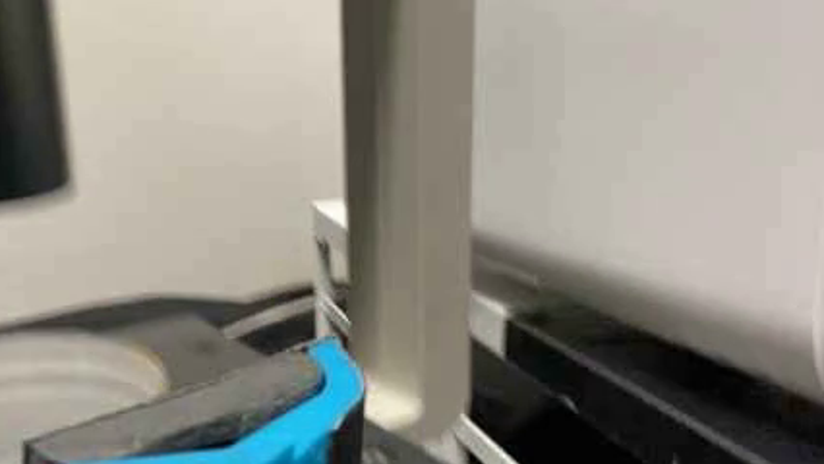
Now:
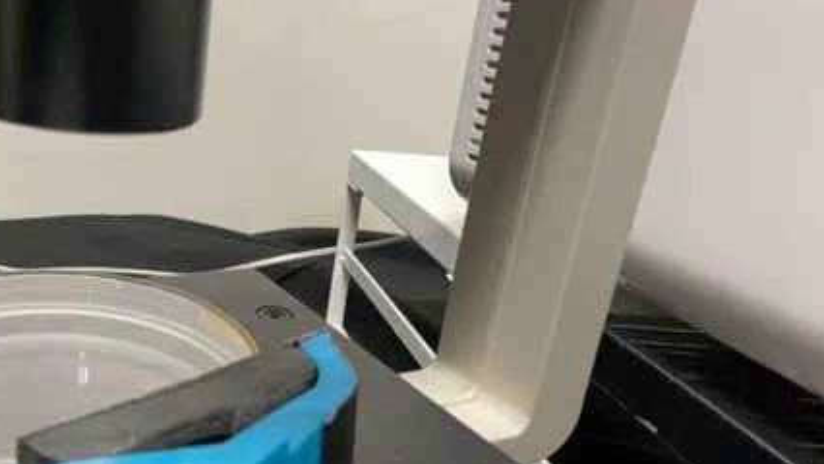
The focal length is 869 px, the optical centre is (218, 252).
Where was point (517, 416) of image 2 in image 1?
[410, 400]
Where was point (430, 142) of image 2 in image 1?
hidden
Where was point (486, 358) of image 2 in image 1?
[382, 353]
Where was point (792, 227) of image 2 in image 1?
[635, 204]
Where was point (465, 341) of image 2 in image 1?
[364, 342]
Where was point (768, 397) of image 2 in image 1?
[663, 357]
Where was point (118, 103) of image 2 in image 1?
out of view
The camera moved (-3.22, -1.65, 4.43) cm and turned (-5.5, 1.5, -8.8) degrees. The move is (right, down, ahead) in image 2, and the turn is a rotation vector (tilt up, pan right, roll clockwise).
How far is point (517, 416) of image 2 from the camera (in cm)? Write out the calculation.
In image 1: (410, 400)
Lens distortion: small
With the camera's turn undone = (410, 400) rotated by (5.5, -1.5, 8.8) degrees = (366, 340)
Parallax in x = 366 − 517 = -151 px
Pixels from centre = 366 − 218 = 148 px
Depth = (focal length × move right − pixels from centre × move ahead) ÷ parallax = (869 × (-3.22) − 148 × 4.43) ÷ (-151) = (-2798.18 − 655.64) ÷ (-151) = -3453.82 ÷ (-151) = 22.9 cm
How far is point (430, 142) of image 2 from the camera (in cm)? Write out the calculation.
In image 1: hidden, so can't triangulate
Depth by eye ≈ 92.2 cm
